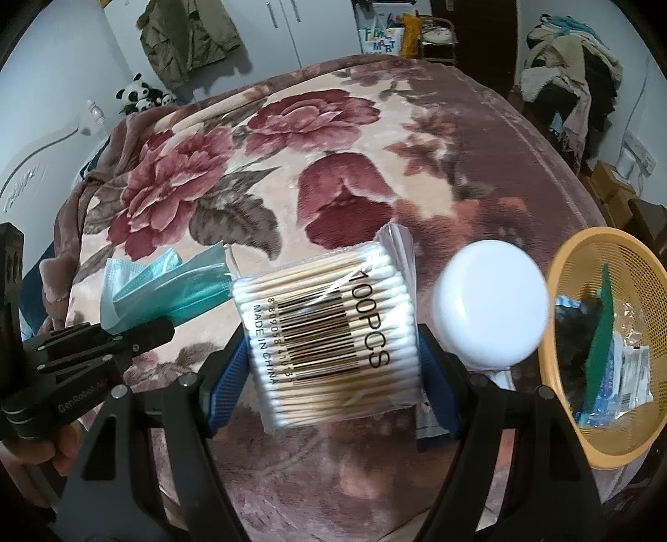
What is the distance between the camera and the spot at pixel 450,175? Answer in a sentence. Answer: From the lens, the spot at pixel 450,175 is about 39.9 centimetres away.
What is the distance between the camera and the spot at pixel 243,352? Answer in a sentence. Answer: From the lens, the spot at pixel 243,352 is about 9.6 centimetres away.
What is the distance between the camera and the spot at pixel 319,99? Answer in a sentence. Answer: From the lens, the spot at pixel 319,99 is about 69.2 centimetres away.
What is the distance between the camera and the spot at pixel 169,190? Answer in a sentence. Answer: From the lens, the spot at pixel 169,190 is about 65.6 centimetres away.
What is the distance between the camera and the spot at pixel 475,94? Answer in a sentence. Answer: From the lens, the spot at pixel 475,94 is about 57.1 centimetres away.
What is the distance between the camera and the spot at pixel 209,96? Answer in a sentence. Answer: From the lens, the spot at pixel 209,96 is about 134.0 centimetres away.
